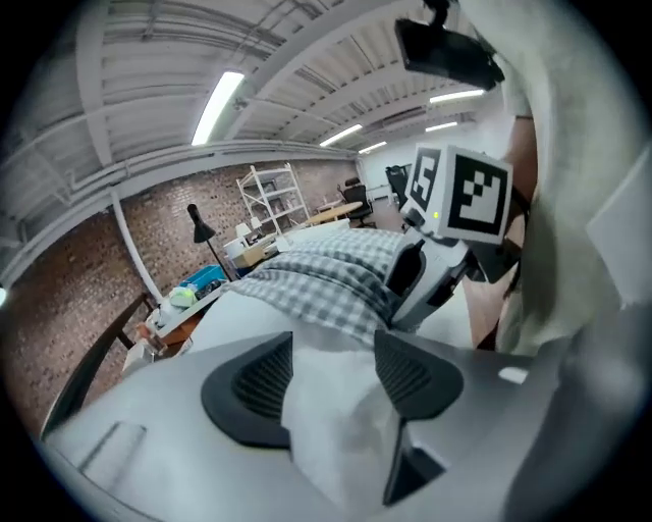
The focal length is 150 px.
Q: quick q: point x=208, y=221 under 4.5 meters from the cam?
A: yes
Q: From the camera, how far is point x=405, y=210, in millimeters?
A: 153 millimeters
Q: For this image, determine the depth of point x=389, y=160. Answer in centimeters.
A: 515.6 centimeters
